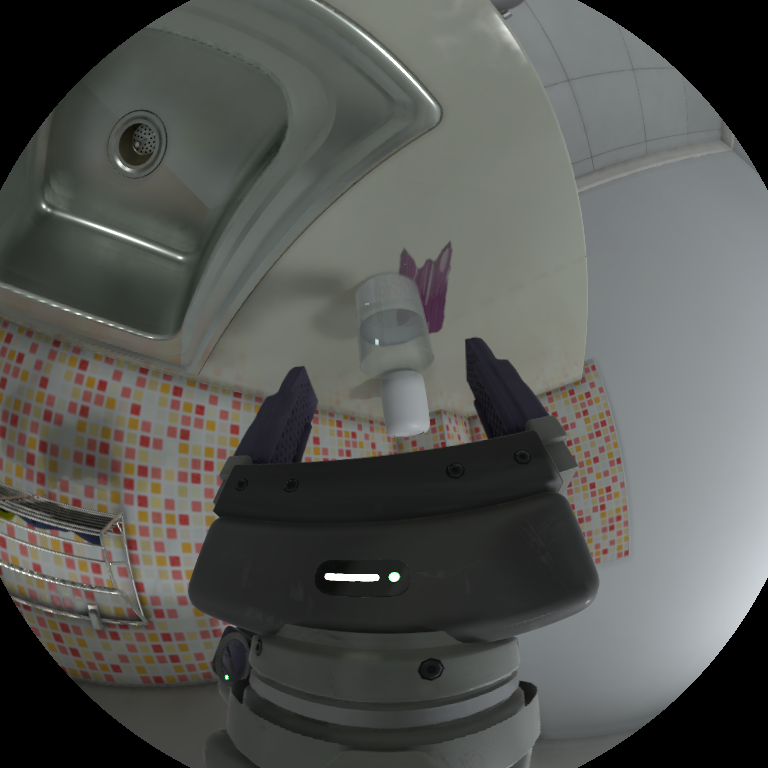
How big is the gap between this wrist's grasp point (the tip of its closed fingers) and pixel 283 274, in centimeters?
15.8

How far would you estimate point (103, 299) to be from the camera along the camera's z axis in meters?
0.204

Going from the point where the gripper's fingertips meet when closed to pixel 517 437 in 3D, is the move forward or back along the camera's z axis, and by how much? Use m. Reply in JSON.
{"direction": "back", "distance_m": 0.091}

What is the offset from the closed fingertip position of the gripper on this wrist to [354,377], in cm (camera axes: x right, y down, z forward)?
(-5.5, -0.5, 31.7)

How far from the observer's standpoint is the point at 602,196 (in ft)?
2.023

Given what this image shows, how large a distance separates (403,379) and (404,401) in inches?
1.52

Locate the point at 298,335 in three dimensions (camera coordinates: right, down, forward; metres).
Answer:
(-0.113, -0.064, 0.325)

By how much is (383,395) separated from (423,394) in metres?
0.069

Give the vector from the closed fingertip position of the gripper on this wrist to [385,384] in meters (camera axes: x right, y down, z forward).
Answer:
(0.001, 0.008, 0.292)

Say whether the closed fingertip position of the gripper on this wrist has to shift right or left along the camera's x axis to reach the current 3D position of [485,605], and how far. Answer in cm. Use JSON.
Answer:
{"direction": "right", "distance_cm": 1.6}

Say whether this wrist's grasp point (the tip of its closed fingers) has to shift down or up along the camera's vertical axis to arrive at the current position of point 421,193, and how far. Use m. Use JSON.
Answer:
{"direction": "up", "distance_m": 0.140}

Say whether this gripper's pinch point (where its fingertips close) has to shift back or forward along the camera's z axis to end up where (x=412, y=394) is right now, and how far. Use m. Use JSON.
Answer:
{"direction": "forward", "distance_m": 0.271}

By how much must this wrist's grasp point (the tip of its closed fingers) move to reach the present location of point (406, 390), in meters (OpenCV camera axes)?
(0.036, 0.018, 0.272)

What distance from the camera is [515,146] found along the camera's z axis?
0.375 feet

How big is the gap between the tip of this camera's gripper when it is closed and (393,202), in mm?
135

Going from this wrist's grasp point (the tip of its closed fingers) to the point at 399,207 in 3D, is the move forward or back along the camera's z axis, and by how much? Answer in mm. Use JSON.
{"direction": "forward", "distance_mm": 19}

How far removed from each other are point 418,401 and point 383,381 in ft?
0.238

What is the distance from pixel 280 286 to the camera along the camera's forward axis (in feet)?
0.783

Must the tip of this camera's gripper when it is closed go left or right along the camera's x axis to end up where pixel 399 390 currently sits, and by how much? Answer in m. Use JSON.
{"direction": "right", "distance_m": 0.024}

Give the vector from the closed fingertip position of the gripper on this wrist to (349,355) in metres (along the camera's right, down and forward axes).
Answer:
(-0.054, -0.036, 0.239)
